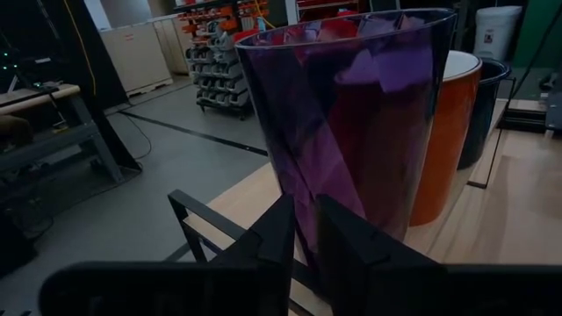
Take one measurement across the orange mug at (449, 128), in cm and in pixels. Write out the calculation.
Physical span ≈ 12.6 cm
Edge pixels: (427, 222), (467, 53)
Span in pixels = √((467 - 427)² + (222 - 53)²) = 174 px
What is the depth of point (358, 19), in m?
0.16
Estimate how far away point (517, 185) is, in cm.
45.5
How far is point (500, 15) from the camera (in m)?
3.10
